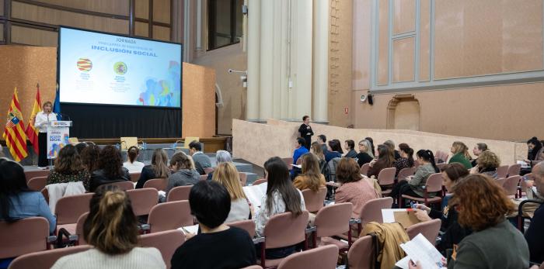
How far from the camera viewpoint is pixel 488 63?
10.8m

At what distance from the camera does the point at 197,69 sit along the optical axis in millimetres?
13312

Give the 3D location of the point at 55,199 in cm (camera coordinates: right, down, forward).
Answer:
(-196, 59, 376)

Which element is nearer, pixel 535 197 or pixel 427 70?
pixel 535 197

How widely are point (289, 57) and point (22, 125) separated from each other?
737cm

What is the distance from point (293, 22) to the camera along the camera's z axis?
491 inches

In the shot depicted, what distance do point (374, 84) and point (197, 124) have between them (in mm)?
5895

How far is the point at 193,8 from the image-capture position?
58.4 ft

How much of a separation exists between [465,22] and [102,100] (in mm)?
9918

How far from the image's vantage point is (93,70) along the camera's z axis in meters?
10.5

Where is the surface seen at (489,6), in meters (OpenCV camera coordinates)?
(5.66, -3.33, 10.77)

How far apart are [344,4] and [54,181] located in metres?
11.9

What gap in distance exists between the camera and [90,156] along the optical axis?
4.62m

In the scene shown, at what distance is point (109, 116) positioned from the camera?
11109 mm

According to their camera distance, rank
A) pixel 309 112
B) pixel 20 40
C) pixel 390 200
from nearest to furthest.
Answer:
pixel 390 200
pixel 309 112
pixel 20 40

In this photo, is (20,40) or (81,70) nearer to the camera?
(81,70)

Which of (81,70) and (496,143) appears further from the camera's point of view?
(81,70)

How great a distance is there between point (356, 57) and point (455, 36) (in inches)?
133

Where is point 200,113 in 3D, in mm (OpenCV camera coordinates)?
(-2321, -685, 13539)

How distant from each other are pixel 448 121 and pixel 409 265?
10460mm

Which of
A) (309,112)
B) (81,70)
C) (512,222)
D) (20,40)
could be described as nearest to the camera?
(512,222)

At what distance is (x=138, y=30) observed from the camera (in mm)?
17609

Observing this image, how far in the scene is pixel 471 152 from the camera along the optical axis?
362 inches
